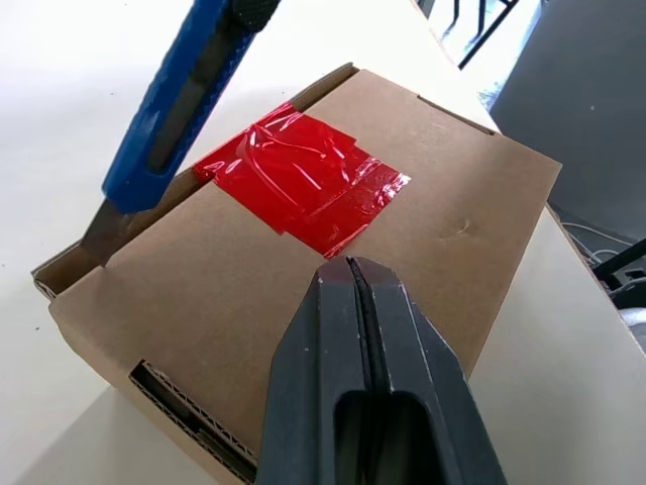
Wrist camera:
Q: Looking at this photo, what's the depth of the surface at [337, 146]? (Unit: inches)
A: 5.6
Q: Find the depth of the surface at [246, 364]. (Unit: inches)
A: 3.5
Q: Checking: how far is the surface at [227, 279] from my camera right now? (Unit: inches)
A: 4.0
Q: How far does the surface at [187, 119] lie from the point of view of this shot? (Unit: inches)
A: 3.4
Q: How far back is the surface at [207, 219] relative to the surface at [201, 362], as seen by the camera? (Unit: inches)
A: 1.0
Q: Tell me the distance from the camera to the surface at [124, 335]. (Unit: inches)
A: 3.5
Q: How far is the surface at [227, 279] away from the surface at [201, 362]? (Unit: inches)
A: 0.9
